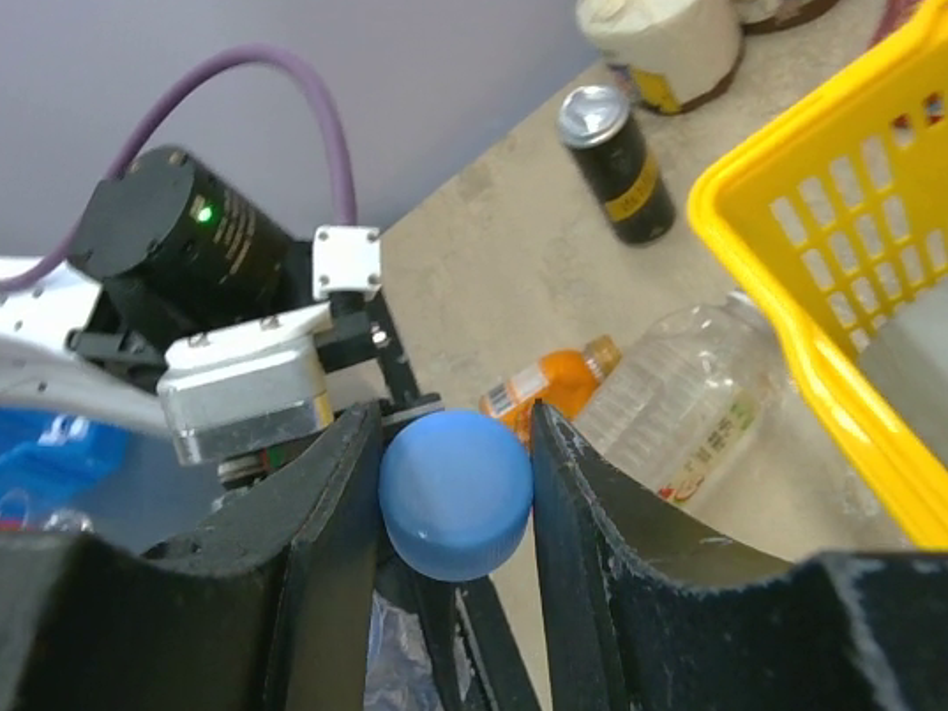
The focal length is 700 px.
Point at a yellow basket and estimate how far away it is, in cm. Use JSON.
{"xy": [876, 187], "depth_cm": 34.6}
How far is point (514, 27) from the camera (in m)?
0.702
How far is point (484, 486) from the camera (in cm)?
13.1
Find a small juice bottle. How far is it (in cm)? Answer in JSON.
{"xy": [565, 376], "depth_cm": 53.7}
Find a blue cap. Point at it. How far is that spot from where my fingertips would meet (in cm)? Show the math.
Where the fingertips would meet: at (457, 413), depth ≈ 14.9 cm
Blue cap: at (456, 473), depth ≈ 13.2 cm
Ahead = object depth - fingertip depth = 13.2 - 14.9 = -1.7 cm
Right of the fingertips ≈ 0.0 cm
Down from the fingertips ≈ 0.9 cm
Distance = √(ahead² + right² + down²) = √((-1.7)² + 0.0² + 0.9²) = 1.9 cm
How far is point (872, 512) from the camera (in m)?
0.431
